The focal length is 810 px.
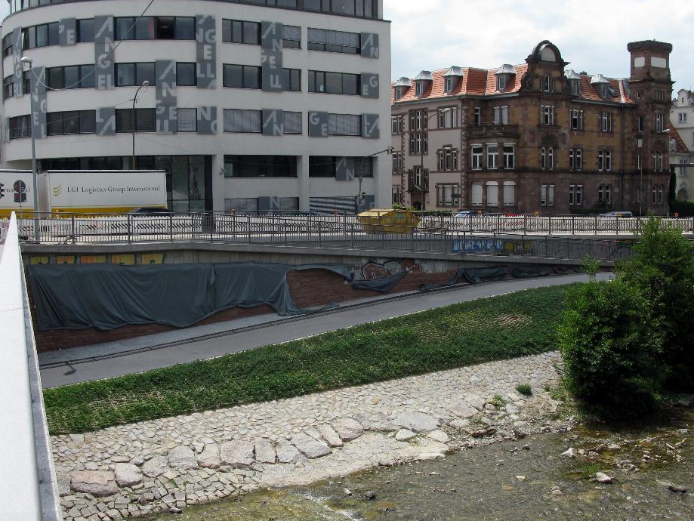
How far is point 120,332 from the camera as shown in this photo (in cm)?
3112

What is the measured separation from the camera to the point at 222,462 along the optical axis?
65.3ft

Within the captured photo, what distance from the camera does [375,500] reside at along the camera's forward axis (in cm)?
1796

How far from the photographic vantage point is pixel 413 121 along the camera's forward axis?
76654 millimetres

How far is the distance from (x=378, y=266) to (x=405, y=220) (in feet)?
20.3

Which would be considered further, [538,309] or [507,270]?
[507,270]

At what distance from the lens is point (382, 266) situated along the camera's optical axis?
3717 centimetres

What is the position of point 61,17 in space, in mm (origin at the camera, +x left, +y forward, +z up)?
(19410, 55552, 16511)

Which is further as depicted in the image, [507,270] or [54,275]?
[507,270]

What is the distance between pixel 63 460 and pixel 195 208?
39164mm

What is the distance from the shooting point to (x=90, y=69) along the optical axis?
2173 inches

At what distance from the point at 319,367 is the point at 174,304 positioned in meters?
8.86

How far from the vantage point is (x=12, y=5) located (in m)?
60.2

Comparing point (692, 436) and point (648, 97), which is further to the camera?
point (648, 97)

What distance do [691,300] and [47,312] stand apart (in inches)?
912

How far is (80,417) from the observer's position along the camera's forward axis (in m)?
21.2

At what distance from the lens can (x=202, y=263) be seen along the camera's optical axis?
34218mm

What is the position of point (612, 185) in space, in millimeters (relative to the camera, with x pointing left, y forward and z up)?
(-25518, 77989, 7232)

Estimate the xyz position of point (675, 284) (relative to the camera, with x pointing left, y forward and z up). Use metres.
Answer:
(-11.42, 28.12, -0.83)

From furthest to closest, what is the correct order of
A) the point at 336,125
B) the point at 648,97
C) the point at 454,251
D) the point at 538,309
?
the point at 648,97 > the point at 336,125 > the point at 454,251 > the point at 538,309

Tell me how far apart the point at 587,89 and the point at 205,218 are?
2058 inches

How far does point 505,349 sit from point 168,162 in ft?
113

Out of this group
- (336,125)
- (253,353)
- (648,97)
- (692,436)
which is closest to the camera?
(692,436)
